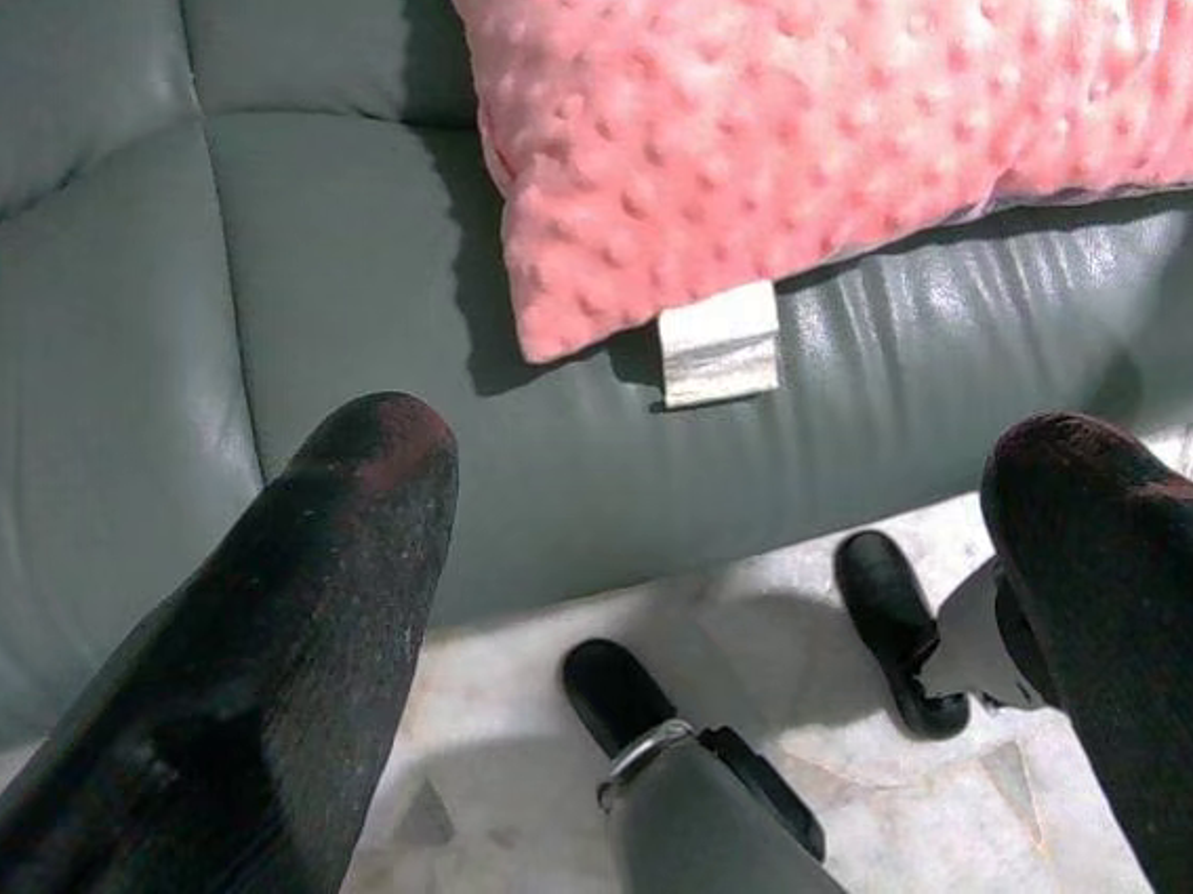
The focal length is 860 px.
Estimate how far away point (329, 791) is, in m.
0.068
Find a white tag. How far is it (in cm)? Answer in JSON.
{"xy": [718, 341], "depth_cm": 31.2}
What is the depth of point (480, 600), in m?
0.367
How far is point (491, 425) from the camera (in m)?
0.332
